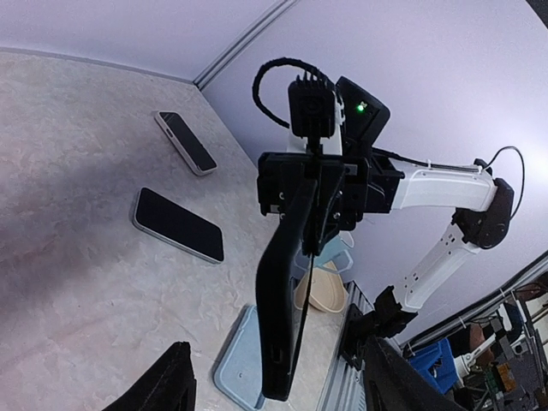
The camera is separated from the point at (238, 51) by 79.8 cm.
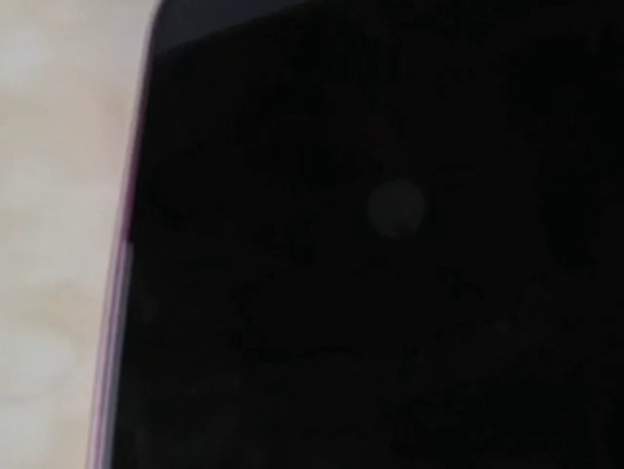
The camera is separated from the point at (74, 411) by 18.7 cm.
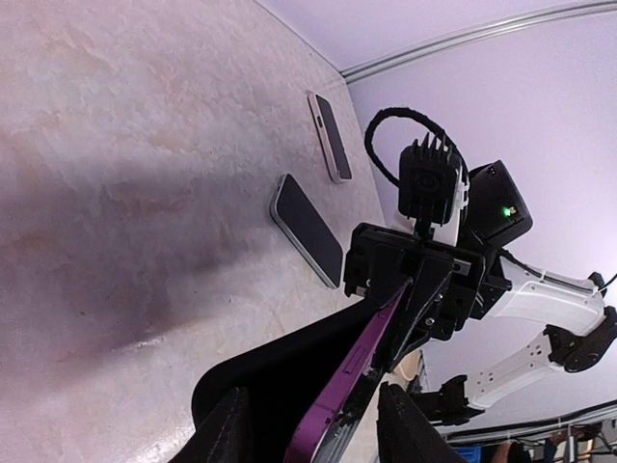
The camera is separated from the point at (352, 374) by 9.9 cm.
